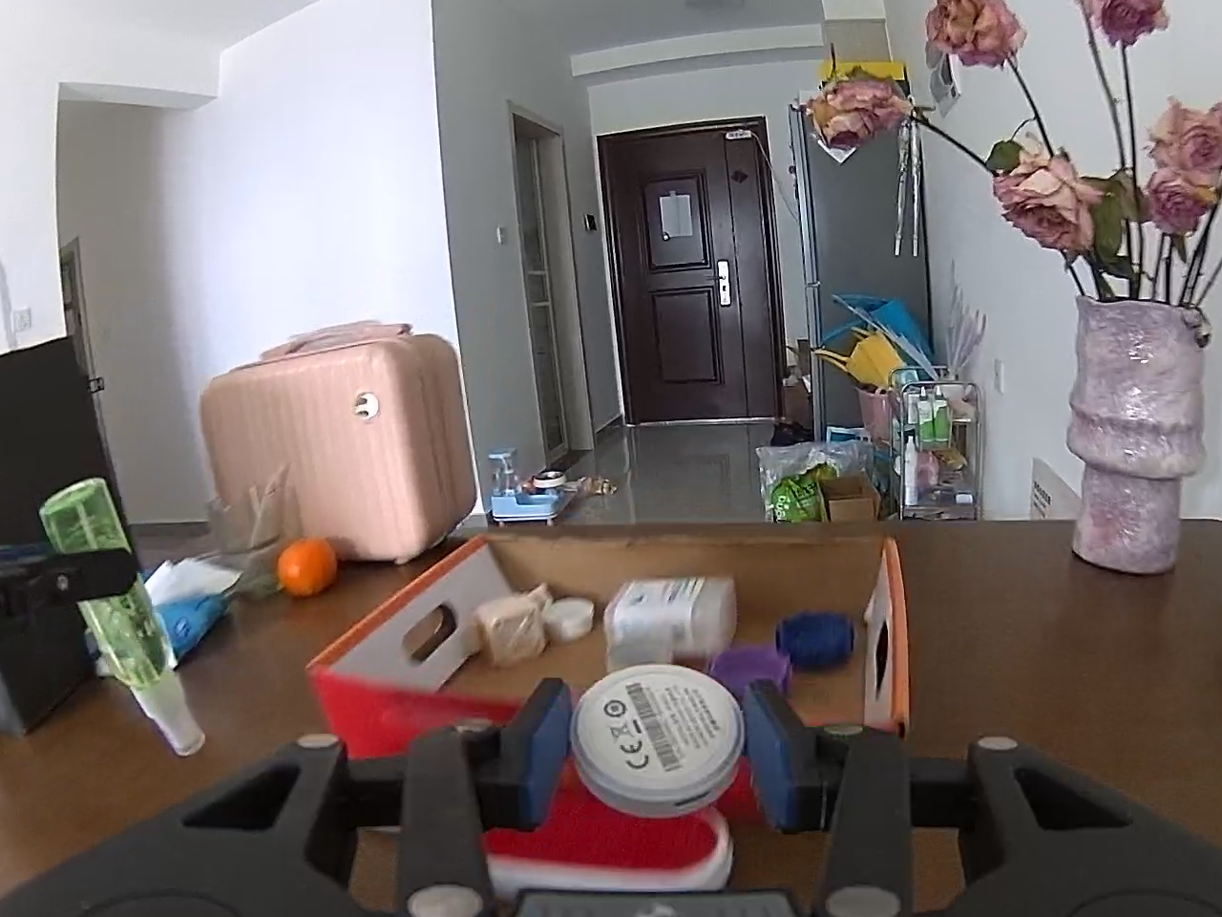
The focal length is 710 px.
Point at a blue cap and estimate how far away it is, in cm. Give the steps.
Pixel: (814, 638)
Edge pixels: (774, 642), (854, 642)
Size in the image = 854 − 774 = 80 px
Physical size ≈ 5.3 cm
Depth = focal length × physical size ÷ size in the image = 710 × 5.3 ÷ 80 = 47.0 cm
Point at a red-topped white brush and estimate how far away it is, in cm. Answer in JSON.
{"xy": [609, 843], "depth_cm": 29.0}
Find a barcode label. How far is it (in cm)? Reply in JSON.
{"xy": [657, 738], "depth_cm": 13.2}
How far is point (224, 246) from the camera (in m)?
2.849
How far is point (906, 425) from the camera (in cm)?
200.8
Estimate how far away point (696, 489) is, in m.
3.517
